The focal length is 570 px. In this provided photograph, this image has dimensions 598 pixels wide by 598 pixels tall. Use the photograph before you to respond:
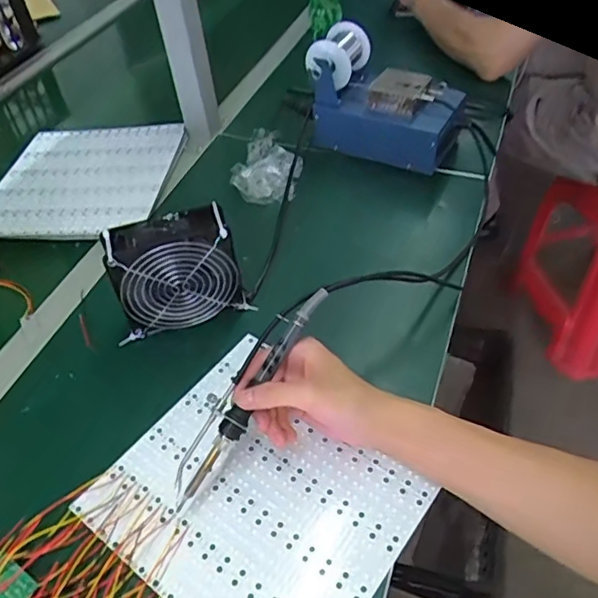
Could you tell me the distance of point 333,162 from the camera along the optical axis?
786mm

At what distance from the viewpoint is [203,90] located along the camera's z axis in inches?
31.22

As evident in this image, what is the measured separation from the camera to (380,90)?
0.771 metres

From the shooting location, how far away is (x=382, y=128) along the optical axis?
734 mm

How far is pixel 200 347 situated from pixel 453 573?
788 mm

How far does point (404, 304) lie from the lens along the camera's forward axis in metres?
0.607

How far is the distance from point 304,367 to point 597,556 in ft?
0.840

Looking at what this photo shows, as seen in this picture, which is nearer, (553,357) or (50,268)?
(50,268)

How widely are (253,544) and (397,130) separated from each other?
20.33 inches

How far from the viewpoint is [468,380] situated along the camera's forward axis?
1437 millimetres

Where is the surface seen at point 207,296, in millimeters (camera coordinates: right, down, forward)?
(-94, -2, 583)

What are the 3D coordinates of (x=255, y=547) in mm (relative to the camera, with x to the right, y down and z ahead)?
(-34, 195, 450)

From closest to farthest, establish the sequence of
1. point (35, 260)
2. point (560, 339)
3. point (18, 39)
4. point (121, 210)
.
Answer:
1. point (121, 210)
2. point (35, 260)
3. point (18, 39)
4. point (560, 339)

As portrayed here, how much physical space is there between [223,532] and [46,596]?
0.137 metres

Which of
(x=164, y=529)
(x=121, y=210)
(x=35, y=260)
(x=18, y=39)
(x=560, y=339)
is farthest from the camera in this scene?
(x=560, y=339)

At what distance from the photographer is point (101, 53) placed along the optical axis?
1.199 m

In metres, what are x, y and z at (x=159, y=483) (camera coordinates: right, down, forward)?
(-0.120, 0.158, 0.489)

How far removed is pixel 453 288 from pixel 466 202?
0.231 meters

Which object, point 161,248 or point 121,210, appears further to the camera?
point 121,210

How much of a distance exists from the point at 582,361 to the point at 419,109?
982 millimetres

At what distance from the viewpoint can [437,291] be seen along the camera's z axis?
602 millimetres

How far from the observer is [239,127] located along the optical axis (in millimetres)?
916
